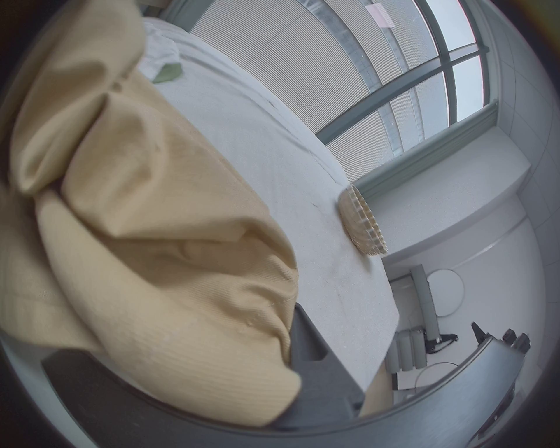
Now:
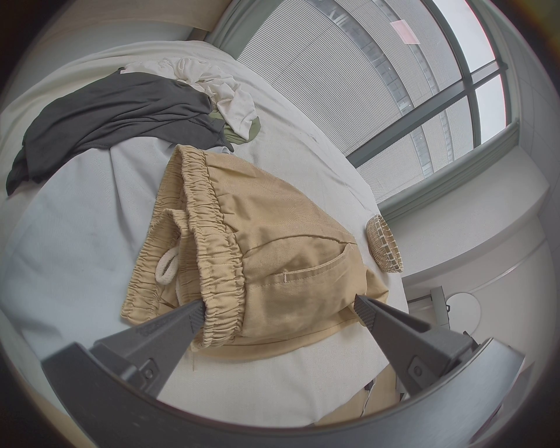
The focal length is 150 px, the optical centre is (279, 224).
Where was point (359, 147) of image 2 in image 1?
[326, 125]
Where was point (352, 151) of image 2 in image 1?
[319, 130]
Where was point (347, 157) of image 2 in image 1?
[315, 134]
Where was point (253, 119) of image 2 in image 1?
[169, 63]
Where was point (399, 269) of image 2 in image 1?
[383, 250]
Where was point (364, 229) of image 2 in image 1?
[335, 202]
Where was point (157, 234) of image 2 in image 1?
out of view
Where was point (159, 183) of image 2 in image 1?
out of view
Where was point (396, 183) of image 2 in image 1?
[367, 161]
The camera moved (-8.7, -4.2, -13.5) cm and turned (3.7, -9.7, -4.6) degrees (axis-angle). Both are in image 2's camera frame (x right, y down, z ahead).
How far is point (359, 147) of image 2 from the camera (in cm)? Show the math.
In image 1: (326, 125)
Lens distortion: too large to triangulate
Depth ≈ 127.7 cm
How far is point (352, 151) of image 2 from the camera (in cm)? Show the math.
In image 1: (319, 130)
Lens distortion: too large to triangulate
Depth ≈ 132.6 cm
